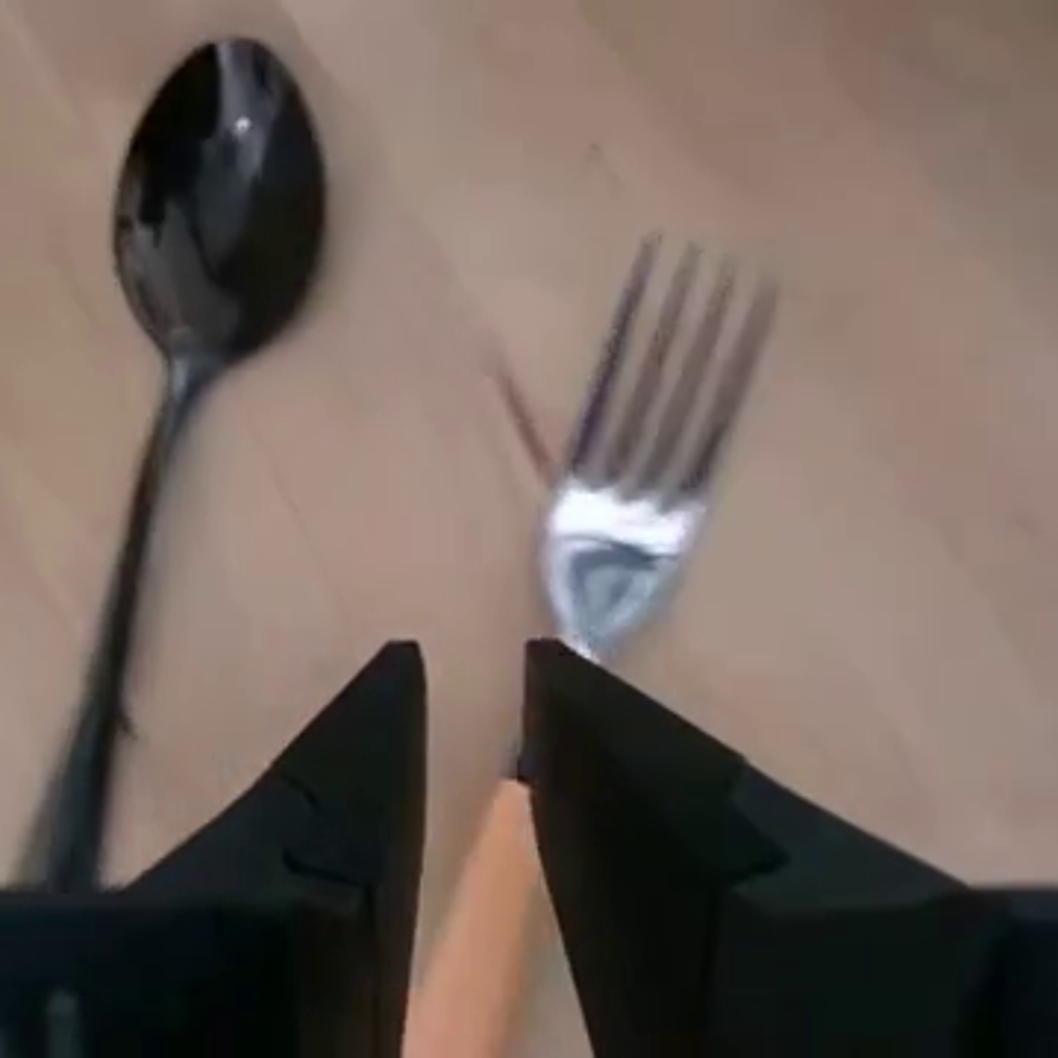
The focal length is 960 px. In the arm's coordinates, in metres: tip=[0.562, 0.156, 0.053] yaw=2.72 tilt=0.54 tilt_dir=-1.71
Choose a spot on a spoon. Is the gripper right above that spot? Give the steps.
Spoon: at (218, 180)
Going straight down, the gripper lands at: (512, 690)
Offset right in the image ≈ -0.049 m
Offset up in the image ≈ 0.087 m
Image right, in the arm's axes = (cos(yaw), sin(yaw)) = (cos(2.72), sin(2.72)) = (-0.912, 0.409)
Image up, in the arm's axes = (-sin(yaw), cos(yaw)) = (-0.409, -0.912)
Move = offset right × image right + offset up × image up = -0.049 × (-0.912, 0.409) + 0.087 × (-0.409, -0.912) = (0.009, -0.099) m
Target = tip + move = (0.562, 0.156) + (0.009, -0.099) = (0.571, 0.057) m
Distance to move = √(0.009² + (-0.099)²) = 0.099 m
Lined up (within 0.02 m)? 0.099 ≥ 0.02, so no
